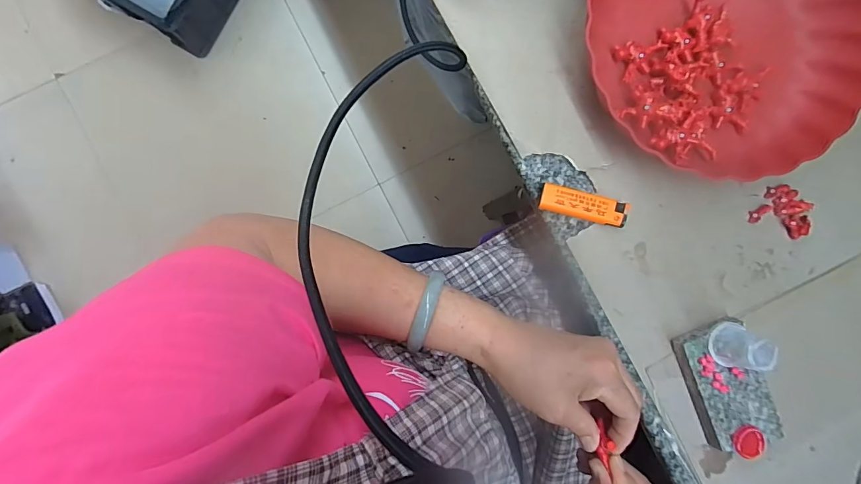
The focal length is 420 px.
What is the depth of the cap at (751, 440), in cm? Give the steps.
Opposite edges: (748, 424), (748, 459)
True span ≈ 3.1 cm
Apparent span = 459 - 424 = 35 px
Depth = focal length * true span / apparent span = 420 * 3.1 / 35 = 37.2 cm
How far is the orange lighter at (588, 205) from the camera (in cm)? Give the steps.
Opposite edges: (539, 195), (627, 216)
True span ≈ 8.0 cm
Apparent span = sqrt((627 - 539)^2 + (216 - 195)^2) = 90 px
Depth = focal length * true span / apparent span = 420 * 8.0 / 90 = 37.3 cm
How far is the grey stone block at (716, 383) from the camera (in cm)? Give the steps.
Opposite edges: (720, 317), (767, 442)
True span ≈ 11.8 cm
Apparent span = sqrt((767 - 720)^2 + (442 - 317)^2) = 134 px
Depth = focal length * true span / apparent span = 420 * 11.8 / 134 = 37.0 cm
